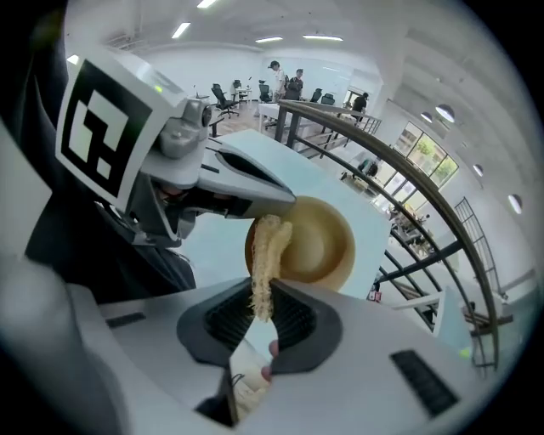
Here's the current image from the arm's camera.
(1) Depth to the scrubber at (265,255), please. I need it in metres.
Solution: 0.09 metres
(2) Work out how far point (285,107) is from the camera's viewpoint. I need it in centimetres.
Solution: 77 centimetres
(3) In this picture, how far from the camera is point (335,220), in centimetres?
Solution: 13 centimetres
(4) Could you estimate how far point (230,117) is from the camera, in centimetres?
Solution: 347 centimetres
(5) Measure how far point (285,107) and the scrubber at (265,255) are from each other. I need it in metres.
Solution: 1.08 metres
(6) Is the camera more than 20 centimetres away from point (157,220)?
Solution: nope
